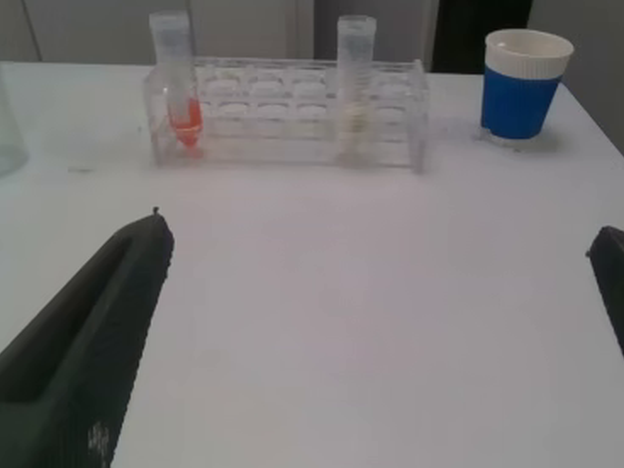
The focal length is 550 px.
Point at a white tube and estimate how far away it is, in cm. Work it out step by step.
Location: (353, 68)
Edge pixels: (352, 165), (356, 16)
Span in the image = √((356 - 352)² + (165 - 16)²) = 149 px
Physical span ≈ 12.1 cm
Depth = focal length × physical span / span in the image = 550 × 12.1 / 149 = 44.7 cm
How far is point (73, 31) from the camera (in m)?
1.341
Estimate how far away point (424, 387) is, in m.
0.305
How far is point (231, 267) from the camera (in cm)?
38.1
